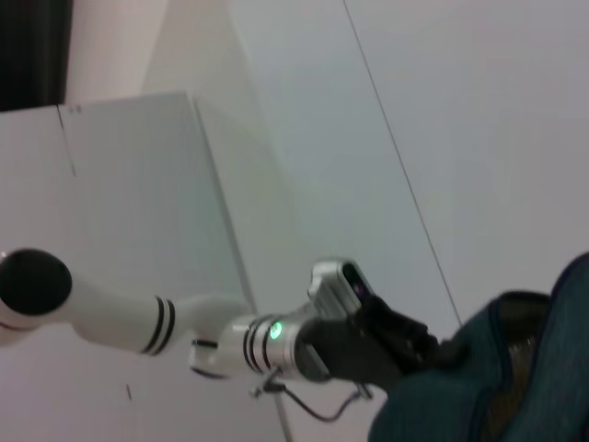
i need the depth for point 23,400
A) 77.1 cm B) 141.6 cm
B
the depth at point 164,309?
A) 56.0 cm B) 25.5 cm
A
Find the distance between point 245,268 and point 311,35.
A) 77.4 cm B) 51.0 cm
A
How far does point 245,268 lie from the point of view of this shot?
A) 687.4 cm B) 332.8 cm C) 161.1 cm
C
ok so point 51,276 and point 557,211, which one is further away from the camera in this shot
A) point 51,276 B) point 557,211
B
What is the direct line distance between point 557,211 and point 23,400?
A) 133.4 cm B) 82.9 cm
A
